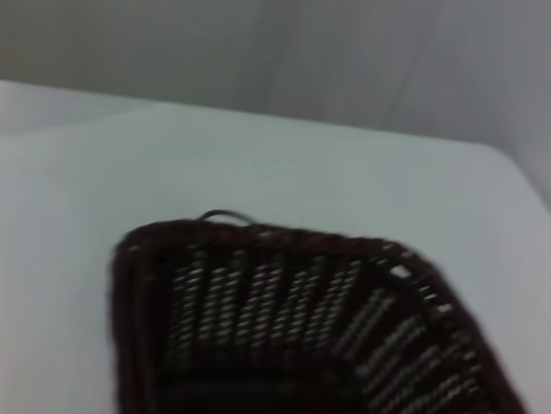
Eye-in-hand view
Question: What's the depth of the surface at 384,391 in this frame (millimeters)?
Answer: The camera is 456 millimeters from the surface at 384,391.

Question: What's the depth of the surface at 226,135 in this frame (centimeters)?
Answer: Estimated at 64 centimeters.

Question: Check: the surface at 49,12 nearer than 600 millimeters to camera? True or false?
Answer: false

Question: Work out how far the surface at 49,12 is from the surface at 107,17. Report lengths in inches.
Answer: Close to 3 inches.

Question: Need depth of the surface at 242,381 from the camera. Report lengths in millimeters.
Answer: The depth is 453 millimeters.

